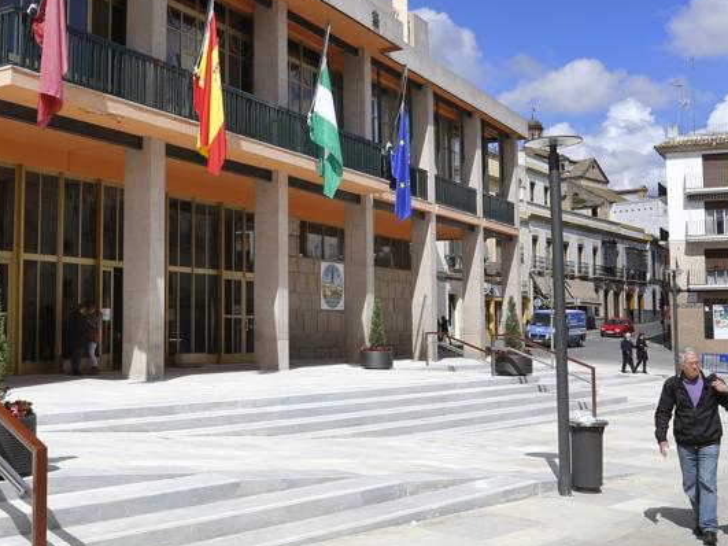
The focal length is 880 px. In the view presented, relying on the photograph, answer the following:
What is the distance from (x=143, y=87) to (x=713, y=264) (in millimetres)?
45958

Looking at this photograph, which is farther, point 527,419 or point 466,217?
point 466,217

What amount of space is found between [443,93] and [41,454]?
81.5ft

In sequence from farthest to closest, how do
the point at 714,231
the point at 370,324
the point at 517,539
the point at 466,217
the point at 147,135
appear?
1. the point at 714,231
2. the point at 466,217
3. the point at 370,324
4. the point at 147,135
5. the point at 517,539

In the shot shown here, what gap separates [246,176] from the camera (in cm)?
1986

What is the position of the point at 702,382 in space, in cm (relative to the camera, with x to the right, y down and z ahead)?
(311, 101, 852)

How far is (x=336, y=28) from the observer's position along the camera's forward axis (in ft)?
76.6

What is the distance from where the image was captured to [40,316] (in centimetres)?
1728

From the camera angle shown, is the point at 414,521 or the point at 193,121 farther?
the point at 193,121

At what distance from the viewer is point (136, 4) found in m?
17.1

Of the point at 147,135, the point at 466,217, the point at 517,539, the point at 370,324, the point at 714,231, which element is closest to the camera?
the point at 517,539

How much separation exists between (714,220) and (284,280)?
1640 inches

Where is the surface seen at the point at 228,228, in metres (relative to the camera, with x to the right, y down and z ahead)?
(-3.65, -1.19, 23.25)

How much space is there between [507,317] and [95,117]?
14.4m

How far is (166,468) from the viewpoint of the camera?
8.47 m

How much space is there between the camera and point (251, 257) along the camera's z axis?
78.5 feet

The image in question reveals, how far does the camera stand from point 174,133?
16.7m

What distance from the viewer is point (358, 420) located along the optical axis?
1444 cm

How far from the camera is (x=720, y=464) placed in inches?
549

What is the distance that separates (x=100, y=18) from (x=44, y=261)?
509 centimetres

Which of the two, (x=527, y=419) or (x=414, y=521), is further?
(x=527, y=419)

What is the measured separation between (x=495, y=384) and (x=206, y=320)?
7.41 metres

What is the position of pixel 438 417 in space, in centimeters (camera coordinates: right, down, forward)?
(129, 259, 1601)
